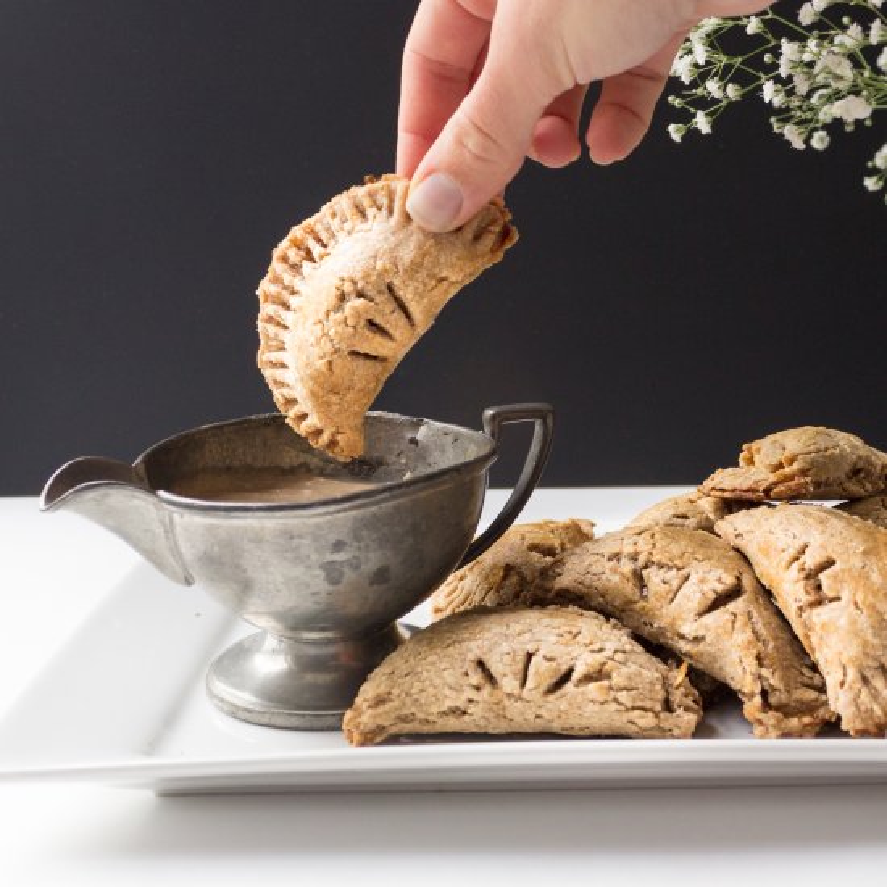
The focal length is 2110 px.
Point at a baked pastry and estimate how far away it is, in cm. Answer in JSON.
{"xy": [523, 679], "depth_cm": 59.3}
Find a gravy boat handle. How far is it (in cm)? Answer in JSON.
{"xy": [526, 473], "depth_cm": 68.5}
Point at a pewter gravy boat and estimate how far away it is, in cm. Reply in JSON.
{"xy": [313, 544], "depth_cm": 60.3}
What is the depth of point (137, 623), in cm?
70.9
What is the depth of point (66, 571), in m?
0.839
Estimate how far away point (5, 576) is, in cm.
83.3
